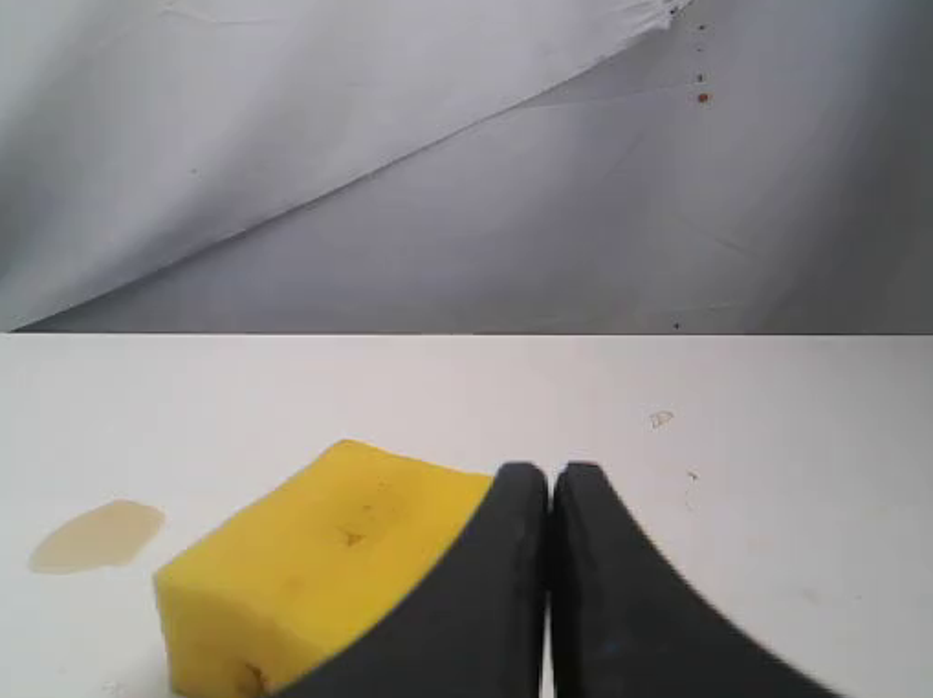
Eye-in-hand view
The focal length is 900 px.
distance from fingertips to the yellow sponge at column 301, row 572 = 262 millimetres
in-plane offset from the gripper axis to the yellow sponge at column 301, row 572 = left: 92 millimetres, down: 143 millimetres
